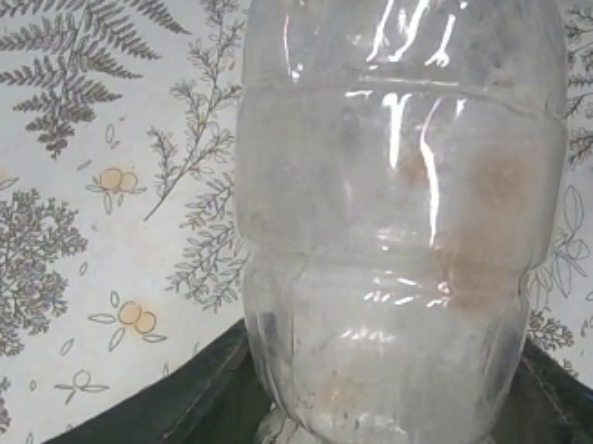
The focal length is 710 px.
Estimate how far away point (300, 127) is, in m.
0.095
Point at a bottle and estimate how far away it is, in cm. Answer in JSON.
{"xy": [399, 118], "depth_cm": 9.2}
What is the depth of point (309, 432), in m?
0.097
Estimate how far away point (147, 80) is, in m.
0.322
